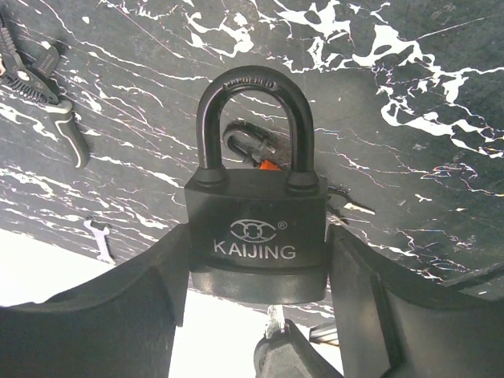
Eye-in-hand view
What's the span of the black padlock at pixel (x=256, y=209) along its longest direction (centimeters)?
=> Around 8.7 cm.
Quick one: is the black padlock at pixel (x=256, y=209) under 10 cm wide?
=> Yep.
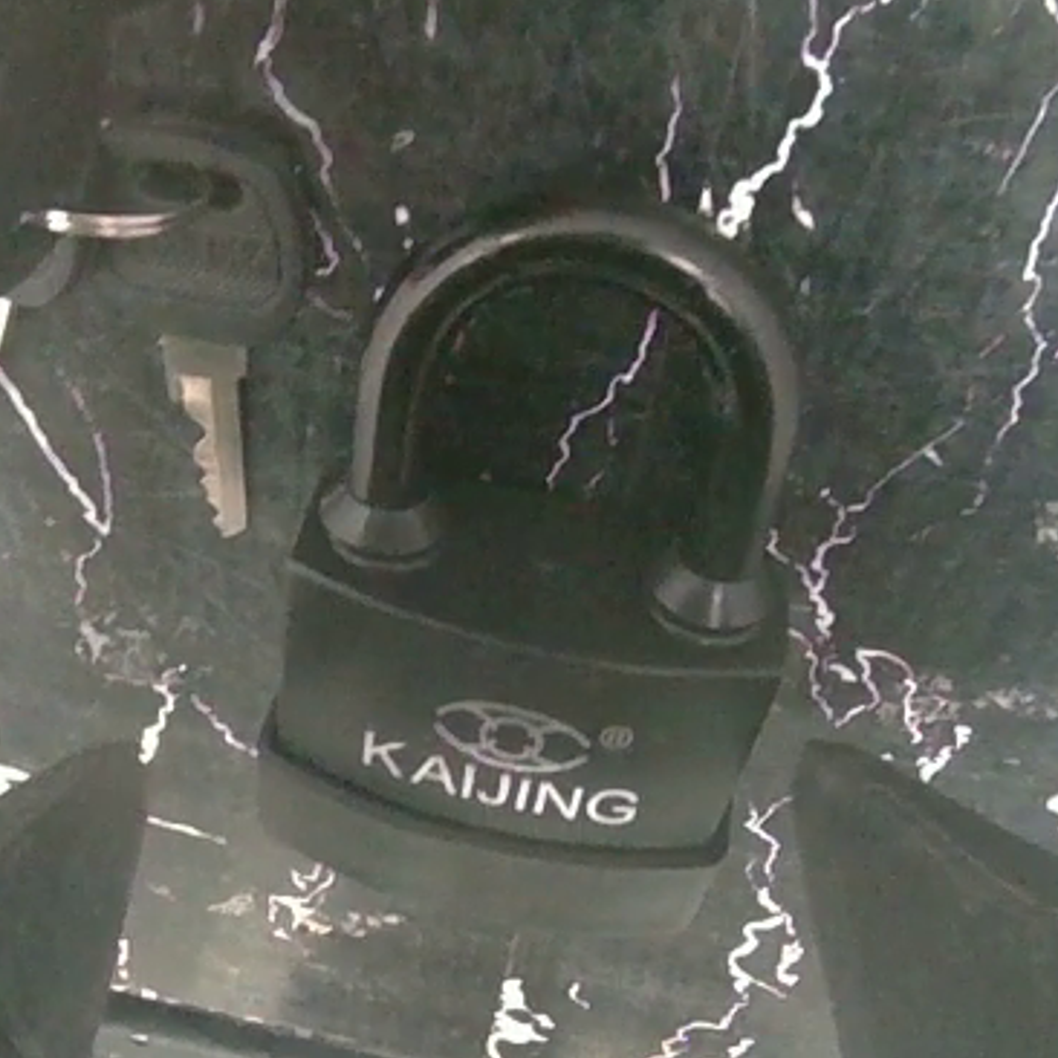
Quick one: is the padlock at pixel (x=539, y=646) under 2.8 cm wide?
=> Nope.
